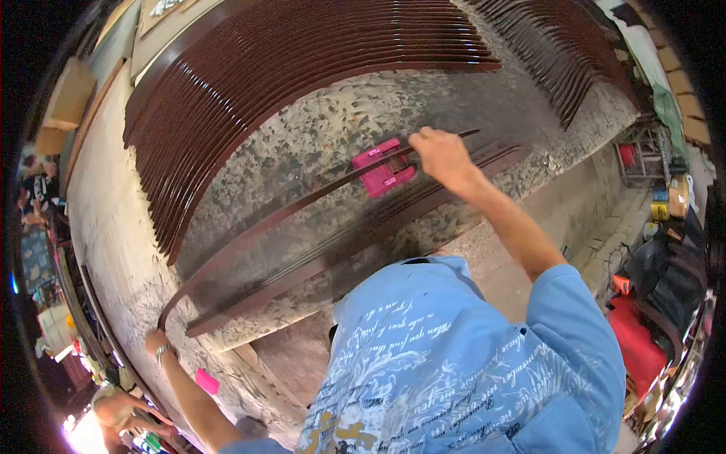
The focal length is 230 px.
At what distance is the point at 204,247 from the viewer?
1.742 feet

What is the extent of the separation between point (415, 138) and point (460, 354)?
36.0cm

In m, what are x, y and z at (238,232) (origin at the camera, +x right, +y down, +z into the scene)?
(-0.329, -0.014, 0.528)

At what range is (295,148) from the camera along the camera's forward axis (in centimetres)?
50.6

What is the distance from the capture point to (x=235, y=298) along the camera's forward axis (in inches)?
21.63

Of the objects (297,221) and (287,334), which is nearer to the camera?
(297,221)

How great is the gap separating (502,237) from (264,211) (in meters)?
0.511

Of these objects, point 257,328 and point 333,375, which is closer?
point 333,375

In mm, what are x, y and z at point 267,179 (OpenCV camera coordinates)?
(-241, -140, 514)

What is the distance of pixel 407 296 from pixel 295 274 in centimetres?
31.9

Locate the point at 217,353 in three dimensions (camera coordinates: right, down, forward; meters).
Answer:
(-0.494, 0.381, 0.578)

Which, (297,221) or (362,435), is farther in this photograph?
(297,221)

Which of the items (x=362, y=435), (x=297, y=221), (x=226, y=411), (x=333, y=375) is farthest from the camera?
(x=226, y=411)

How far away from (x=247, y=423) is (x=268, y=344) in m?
0.820

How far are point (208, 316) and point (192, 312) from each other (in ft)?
0.218

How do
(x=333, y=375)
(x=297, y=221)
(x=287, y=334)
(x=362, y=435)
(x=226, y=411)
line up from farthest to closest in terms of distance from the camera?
1. (x=287, y=334)
2. (x=226, y=411)
3. (x=297, y=221)
4. (x=333, y=375)
5. (x=362, y=435)

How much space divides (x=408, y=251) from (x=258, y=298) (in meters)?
0.403

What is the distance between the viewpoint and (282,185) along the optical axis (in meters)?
0.517

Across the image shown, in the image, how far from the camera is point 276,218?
1.732 feet

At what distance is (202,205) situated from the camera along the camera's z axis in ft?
1.696

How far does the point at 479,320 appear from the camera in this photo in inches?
9.59

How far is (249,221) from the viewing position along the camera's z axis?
0.525 metres

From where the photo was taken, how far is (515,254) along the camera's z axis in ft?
1.049
